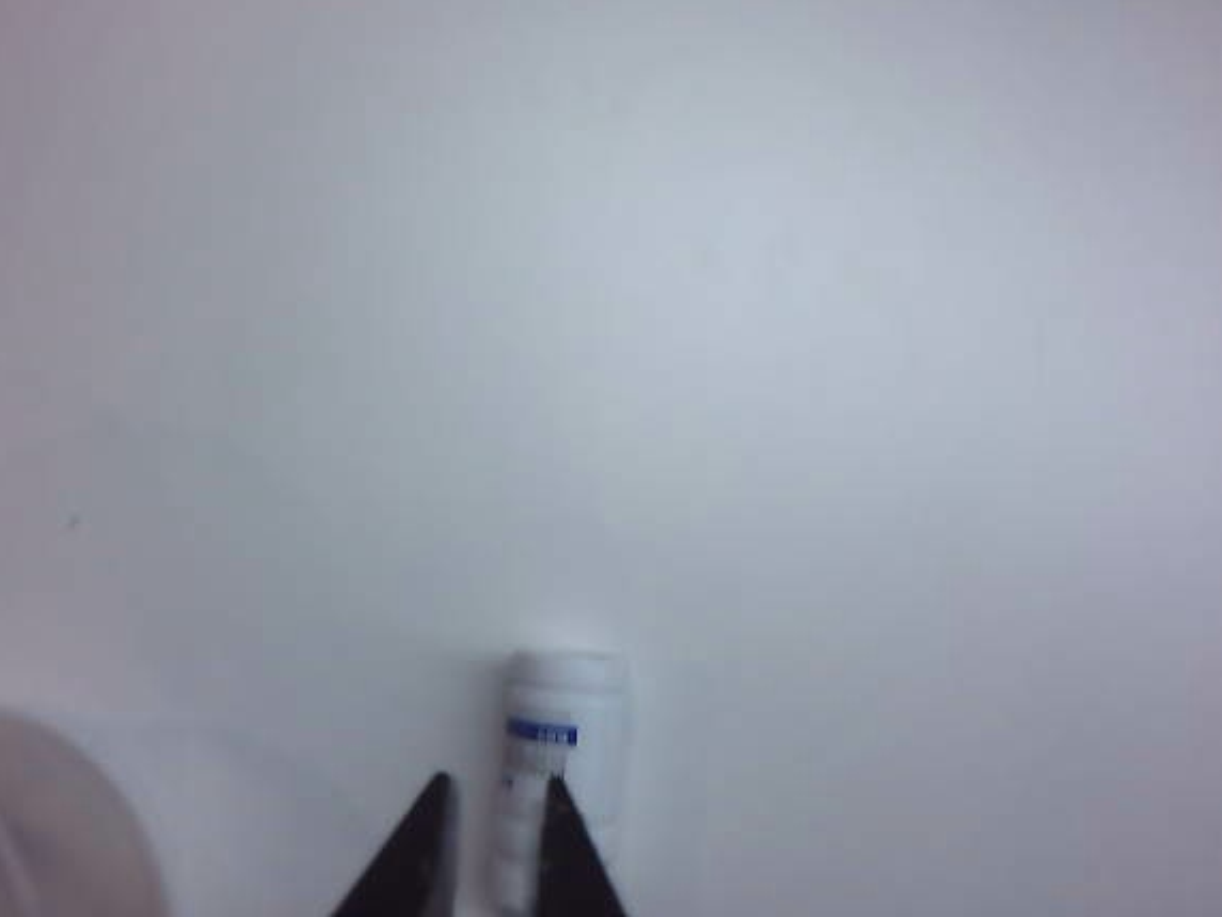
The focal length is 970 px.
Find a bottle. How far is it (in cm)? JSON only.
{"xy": [562, 693], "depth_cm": 26.2}
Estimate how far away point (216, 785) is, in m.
0.288
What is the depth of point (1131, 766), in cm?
27.0
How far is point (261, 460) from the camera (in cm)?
30.6
